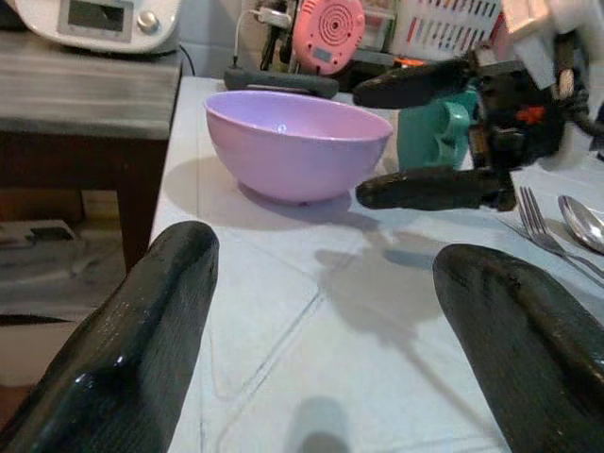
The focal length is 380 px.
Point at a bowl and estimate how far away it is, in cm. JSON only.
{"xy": [298, 148], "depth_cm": 23.8}
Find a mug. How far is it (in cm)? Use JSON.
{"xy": [432, 129], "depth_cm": 32.0}
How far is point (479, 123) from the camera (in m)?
0.198
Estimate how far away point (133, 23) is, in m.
0.716
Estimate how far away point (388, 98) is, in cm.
24.7
